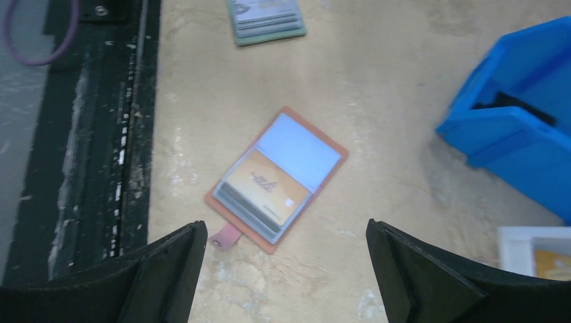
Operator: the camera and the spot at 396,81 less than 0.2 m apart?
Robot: no
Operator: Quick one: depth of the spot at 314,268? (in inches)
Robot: Roughly 13.1 in.
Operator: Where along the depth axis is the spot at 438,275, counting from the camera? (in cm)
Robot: 8.0 cm from the camera.
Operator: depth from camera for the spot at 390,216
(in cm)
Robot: 35.3 cm.
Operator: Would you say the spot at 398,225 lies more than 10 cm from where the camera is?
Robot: yes
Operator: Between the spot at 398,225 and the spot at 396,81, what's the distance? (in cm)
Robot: 20.0 cm
